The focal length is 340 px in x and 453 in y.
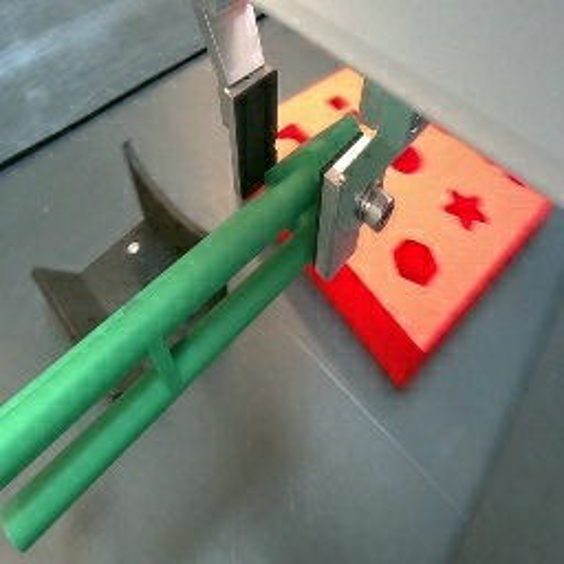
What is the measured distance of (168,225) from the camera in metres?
0.294

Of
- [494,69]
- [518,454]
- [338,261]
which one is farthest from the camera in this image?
[518,454]

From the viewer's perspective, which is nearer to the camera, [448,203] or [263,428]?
[263,428]

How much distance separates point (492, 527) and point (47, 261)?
0.392m

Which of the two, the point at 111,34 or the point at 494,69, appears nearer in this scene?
the point at 494,69

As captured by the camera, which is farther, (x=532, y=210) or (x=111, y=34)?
(x=111, y=34)

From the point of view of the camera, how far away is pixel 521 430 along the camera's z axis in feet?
0.804

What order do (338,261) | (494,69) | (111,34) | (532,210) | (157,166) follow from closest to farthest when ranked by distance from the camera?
(494,69) < (338,261) < (532,210) < (157,166) < (111,34)

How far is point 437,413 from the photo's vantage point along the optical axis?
263 millimetres

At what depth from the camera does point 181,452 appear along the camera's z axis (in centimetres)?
24.6

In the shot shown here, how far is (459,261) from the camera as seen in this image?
26.7 cm

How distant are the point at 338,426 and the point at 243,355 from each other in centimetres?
8.5

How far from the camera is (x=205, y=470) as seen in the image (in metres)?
0.241

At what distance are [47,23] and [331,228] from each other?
454 millimetres

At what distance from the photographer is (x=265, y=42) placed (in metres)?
0.521

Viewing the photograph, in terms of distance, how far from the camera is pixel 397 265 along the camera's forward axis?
26.3 cm

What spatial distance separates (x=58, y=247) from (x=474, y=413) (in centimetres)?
38.4

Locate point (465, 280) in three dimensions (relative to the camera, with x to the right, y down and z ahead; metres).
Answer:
(0.144, -0.001, 0.258)

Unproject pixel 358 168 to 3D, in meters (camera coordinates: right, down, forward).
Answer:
(0.027, -0.028, 0.114)

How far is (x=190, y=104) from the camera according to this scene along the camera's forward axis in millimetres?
445

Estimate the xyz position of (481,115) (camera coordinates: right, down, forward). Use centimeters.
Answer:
(3.8, -2.3, 6.3)

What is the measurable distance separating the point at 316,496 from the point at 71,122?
41.5 cm

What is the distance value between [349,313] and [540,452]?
5.74 inches
